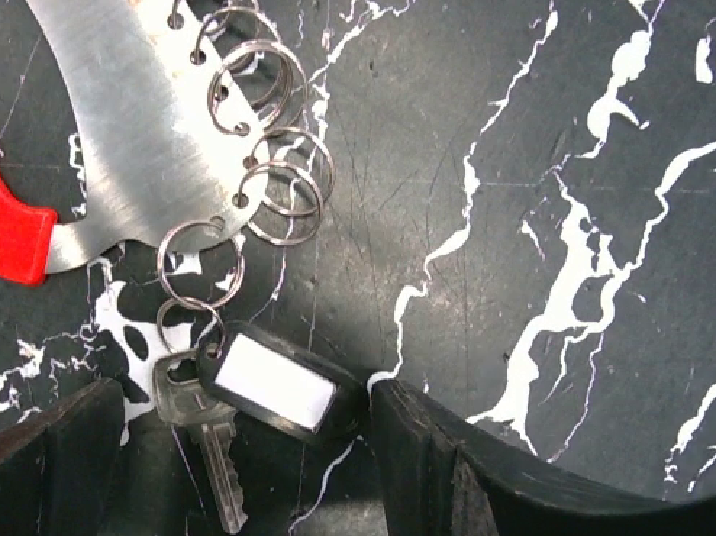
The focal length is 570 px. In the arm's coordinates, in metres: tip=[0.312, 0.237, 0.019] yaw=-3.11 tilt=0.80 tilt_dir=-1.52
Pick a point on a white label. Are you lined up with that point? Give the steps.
White label: at (274, 384)
Going straight down, the gripper lands at: (247, 387)
Offset right in the image ≈ 0.008 m
Offset up in the image ≈ 0.001 m
Image right, in the arm's axes = (cos(yaw), sin(yaw)) = (cos(-3.11), sin(-3.11)) = (-1.000, -0.032)
Image up, in the arm's axes = (-sin(yaw), cos(yaw)) = (0.032, -1.000)
Move = offset right × image right + offset up × image up = 0.008 × (-1.000, -0.032) + 0.001 × (0.032, -1.000) = (-0.008, -0.001) m
New position = tip + move = (0.312, 0.237) + (-0.008, -0.001) = (0.304, 0.236) m
Distance to move = √((-0.008)² + (-0.001)²) = 0.008 m
Lined up (within 0.02 m)? 0.008 < 0.02, so yes
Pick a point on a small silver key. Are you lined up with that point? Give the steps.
Small silver key: at (207, 442)
Going straight down, the gripper lands at: (247, 387)
Offset right in the image ≈ -0.011 m
Offset up in the image ≈ -0.016 m
Image right, in the arm's axes = (cos(yaw), sin(yaw)) = (cos(-3.11), sin(-3.11)) = (-1.000, -0.032)
Image up, in the arm's axes = (-sin(yaw), cos(yaw)) = (0.032, -1.000)
Move = offset right × image right + offset up × image up = -0.011 × (-1.000, -0.032) + (-0.016) × (0.032, -1.000) = (0.010, 0.016) m
New position = tip + move = (0.312, 0.237) + (0.010, 0.016) = (0.322, 0.253) m
Distance to move = √(0.010² + 0.016²) = 0.019 m
Lined up (within 0.02 m)? 0.019 < 0.02, so yes
